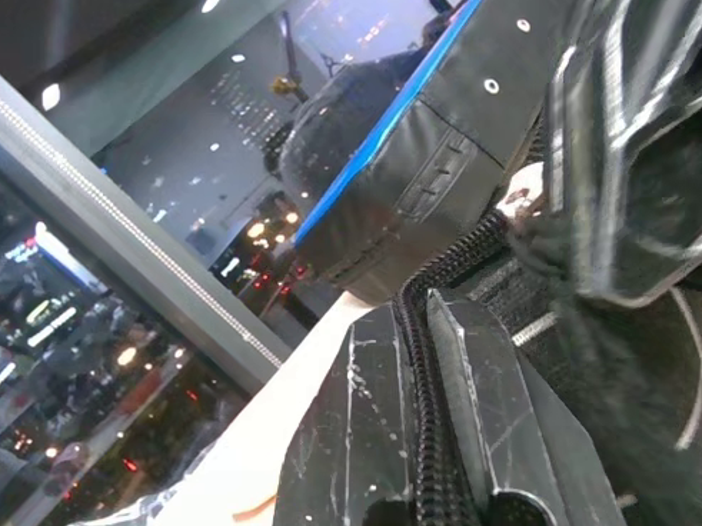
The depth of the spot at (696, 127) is 6.2 cm.
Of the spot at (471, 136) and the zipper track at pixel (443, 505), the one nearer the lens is the zipper track at pixel (443, 505).
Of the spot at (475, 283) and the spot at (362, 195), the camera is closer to the spot at (475, 283).
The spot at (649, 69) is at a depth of 6.4 cm.
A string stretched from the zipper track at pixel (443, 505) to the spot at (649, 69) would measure 5.3 cm.
